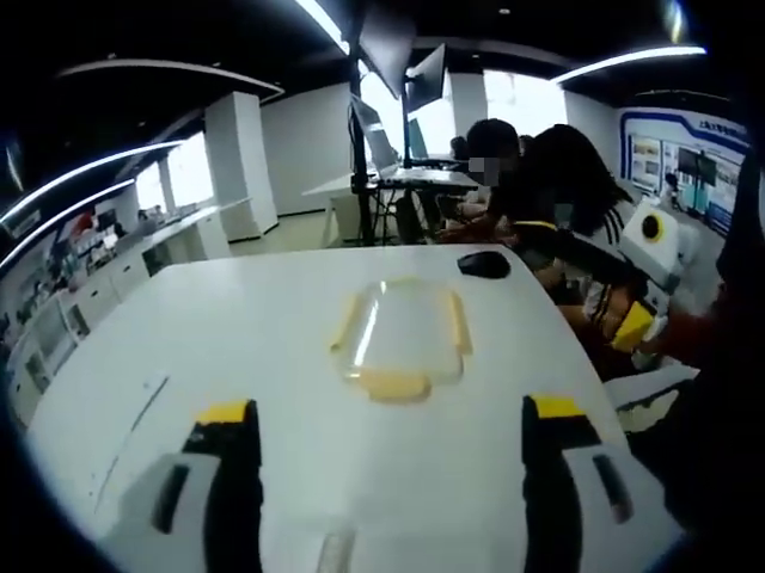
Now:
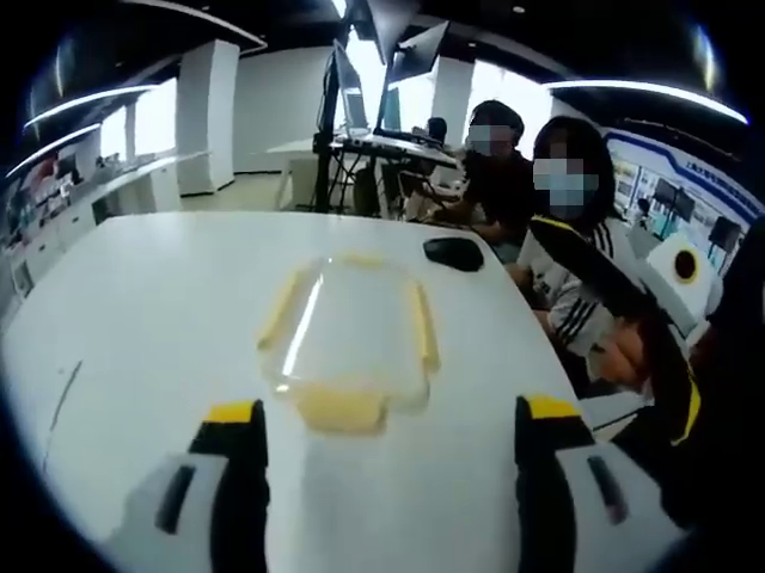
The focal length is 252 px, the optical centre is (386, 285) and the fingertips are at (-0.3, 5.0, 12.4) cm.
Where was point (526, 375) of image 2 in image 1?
[549, 360]
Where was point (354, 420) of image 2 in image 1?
[404, 393]
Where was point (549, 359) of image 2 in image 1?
[571, 344]
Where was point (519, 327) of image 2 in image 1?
[545, 320]
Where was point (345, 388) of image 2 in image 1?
[399, 371]
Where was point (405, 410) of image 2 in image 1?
[444, 382]
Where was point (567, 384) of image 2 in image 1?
[590, 371]
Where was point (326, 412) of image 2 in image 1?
[384, 388]
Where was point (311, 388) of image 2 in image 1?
[372, 374]
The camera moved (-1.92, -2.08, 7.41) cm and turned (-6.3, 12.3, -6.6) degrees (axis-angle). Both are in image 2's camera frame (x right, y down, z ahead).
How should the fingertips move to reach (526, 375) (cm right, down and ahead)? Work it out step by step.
In image 1: (549, 360)
Lens distortion: too large to triangulate
Depth by eye ≈ 21.4 cm
Right of the camera ≈ 14.1 cm
Down from the camera ≈ 9.1 cm
Offset = (right, down, depth) - fingertips = (14.1, 9.1, 21.4) - (-0.3, 5.0, 12.4) = (14.4, 4.1, 9.0) cm
Between the fingers? no
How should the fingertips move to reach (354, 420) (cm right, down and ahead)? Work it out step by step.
In image 1: (404, 393)
Lens distortion: too large to triangulate
Depth by eye ≈ 15.9 cm
Right of the camera ≈ -2.3 cm
Down from the camera ≈ 9.6 cm
Offset = (right, down, depth) - fingertips = (-2.3, 9.6, 15.9) - (-0.3, 5.0, 12.4) = (-2.0, 4.6, 3.5) cm
Between the fingers? no
